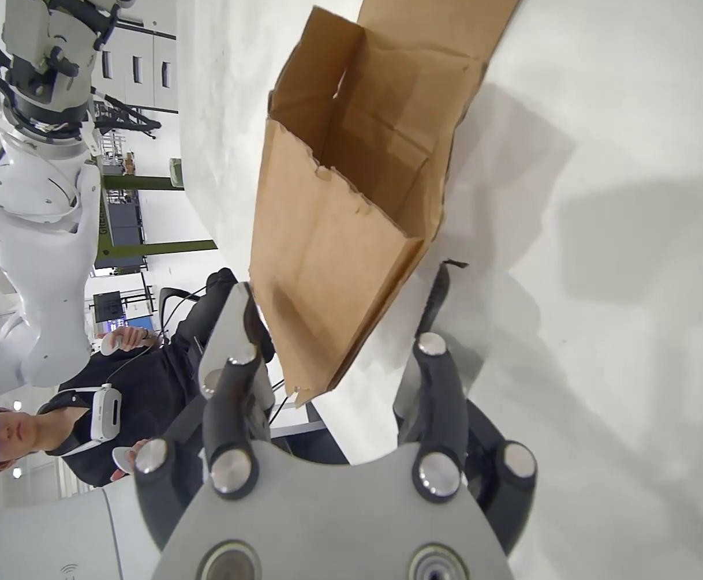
Seen from the camera, the raised wall at <341, 289> lies at a depth of 0.092 metres.
Seen from the camera, the cardboard box at <344, 219> lies at a depth of 0.084 metres.
Seen from the camera, the surface at <183, 170> lies at a depth of 0.490 metres.
Seen from the camera, the surface at <109, 388> lies at a depth of 0.801 metres.
